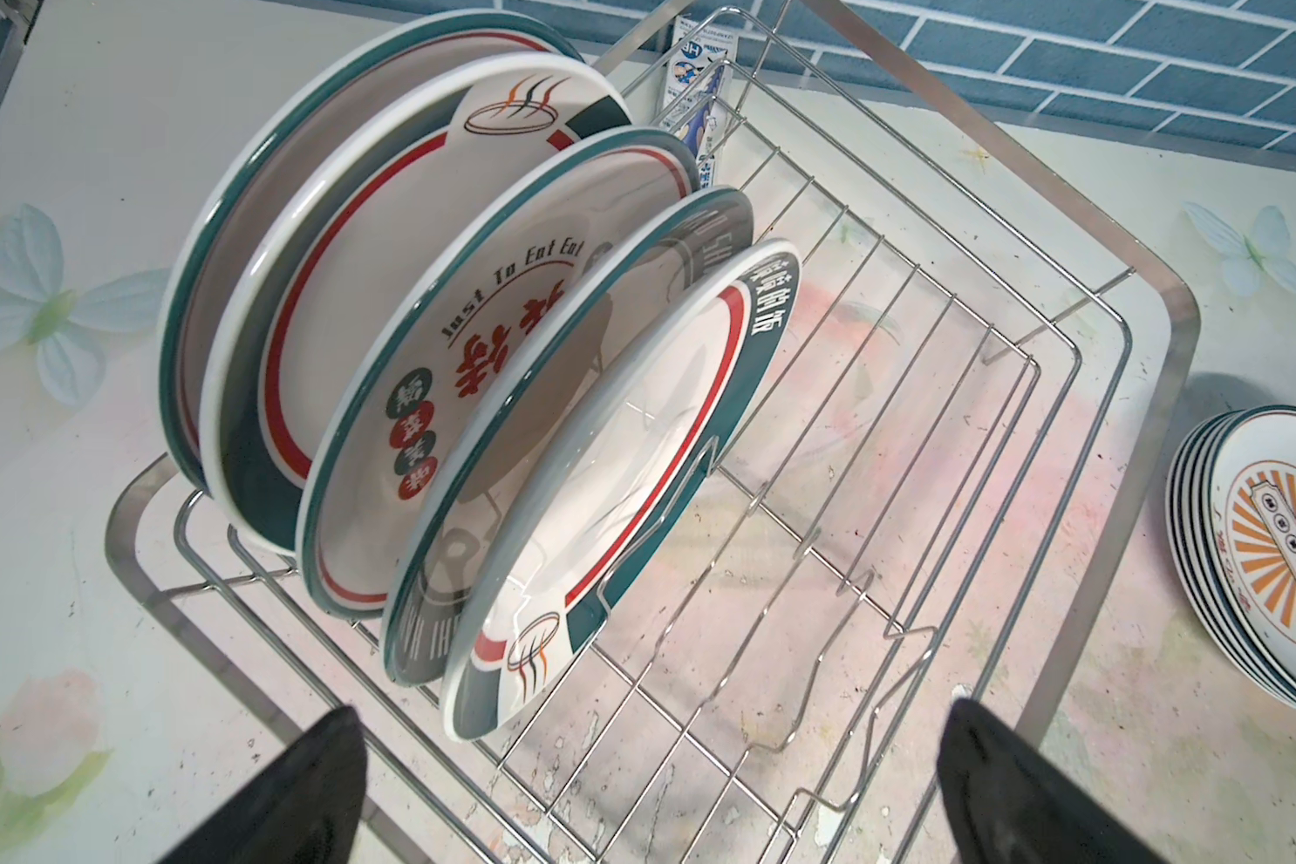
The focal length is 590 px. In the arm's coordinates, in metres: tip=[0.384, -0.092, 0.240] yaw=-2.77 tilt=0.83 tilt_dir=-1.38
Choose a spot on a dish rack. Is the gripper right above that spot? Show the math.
Dish rack: at (883, 564)
Going straight down, the gripper lands at: (564, 659)
Offset right in the image ~ 0.191 m
Offset up in the image ~ 0.042 m
Image right, in the arm's axes = (cos(yaw), sin(yaw)) = (cos(-2.77), sin(-2.77)) = (-0.932, -0.363)
Image up, in the arm's axes = (-sin(yaw), cos(yaw)) = (0.363, -0.932)
Move = offset right * image right + offset up * image up = 0.191 * (-0.932, -0.363) + 0.042 * (0.363, -0.932) = (-0.163, -0.108) m
New position = tip + move = (0.384, -0.092) + (-0.163, -0.108) = (0.221, -0.200) m
Distance to move = sqrt((-0.163)**2 + (-0.108)**2) = 0.196 m
Lined up (within 0.02 m)? 0.196 >= 0.02, so no
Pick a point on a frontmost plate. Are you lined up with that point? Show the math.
Frontmost plate: at (633, 452)
Going straight down, the gripper lands at: (564, 659)
Offset right in the image ~ 0.025 m
Offset up in the image ~ 0.081 m
Image right, in the arm's axes = (cos(yaw), sin(yaw)) = (cos(-2.77), sin(-2.77)) = (-0.932, -0.363)
Image up, in the arm's axes = (-sin(yaw), cos(yaw)) = (0.363, -0.932)
Move = offset right * image right + offset up * image up = 0.025 * (-0.932, -0.363) + 0.081 * (0.363, -0.932) = (0.006, -0.085) m
New position = tip + move = (0.384, -0.092) + (0.006, -0.085) = (0.390, -0.177) m
Distance to move = sqrt(0.006**2 + (-0.085)**2) = 0.085 m
Lined up (within 0.02 m)? 0.085 >= 0.02, so no
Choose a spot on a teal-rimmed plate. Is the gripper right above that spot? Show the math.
Teal-rimmed plate: at (424, 48)
Going straight down, the gripper lands at: (564, 659)
Offset right in the image ~ -0.055 m
Offset up in the image ~ 0.153 m
Image right, in the arm's axes = (cos(yaw), sin(yaw)) = (cos(-2.77), sin(-2.77)) = (-0.932, -0.363)
Image up, in the arm's axes = (-sin(yaw), cos(yaw)) = (0.363, -0.932)
Move = offset right * image right + offset up * image up = -0.055 * (-0.932, -0.363) + 0.153 * (0.363, -0.932) = (0.107, -0.123) m
New position = tip + move = (0.384, -0.092) + (0.107, -0.123) = (0.491, -0.215) m
Distance to move = sqrt(0.107**2 + (-0.123)**2) = 0.163 m
Lined up (within 0.02 m)? 0.163 >= 0.02, so no
